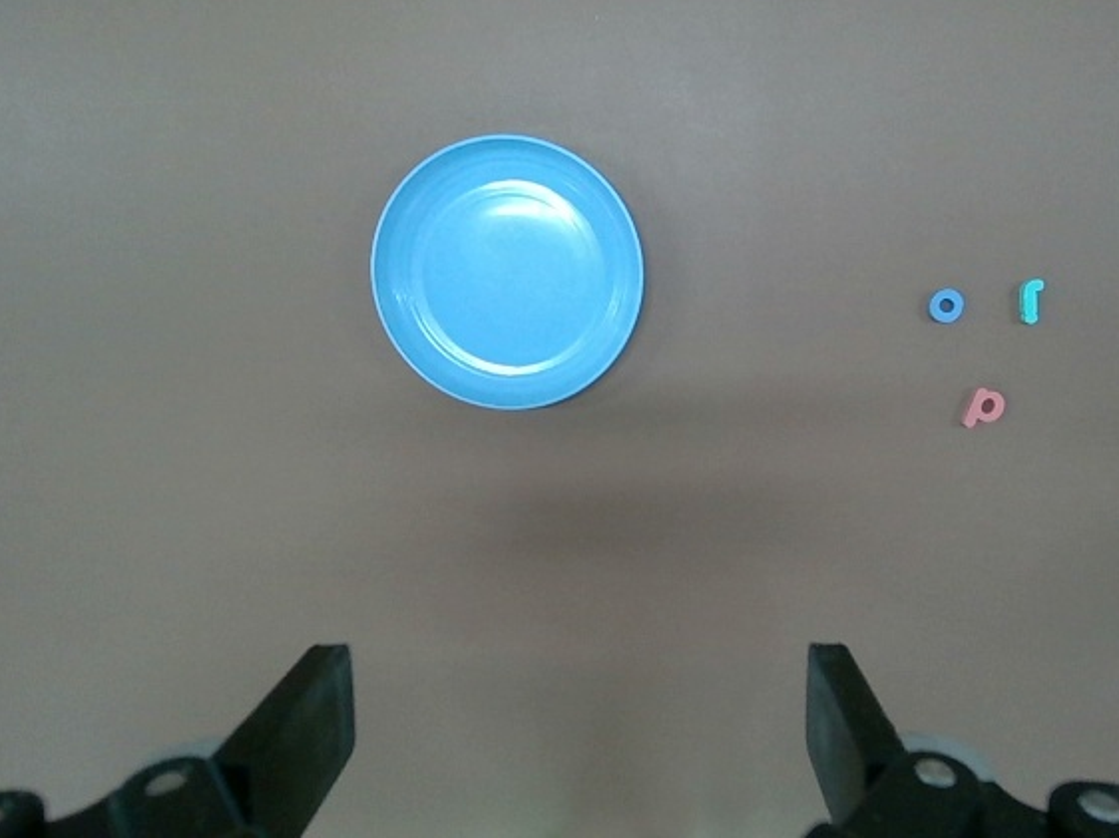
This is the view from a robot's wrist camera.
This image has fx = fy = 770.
### How wide is the blue plate at <508, 255> from the gripper's point of view? Tell me briefly.
Something like 19.6 centimetres.

### depth from camera for the blue plate at <508, 255>
Tell me briefly.
About 57.3 centimetres from the camera.

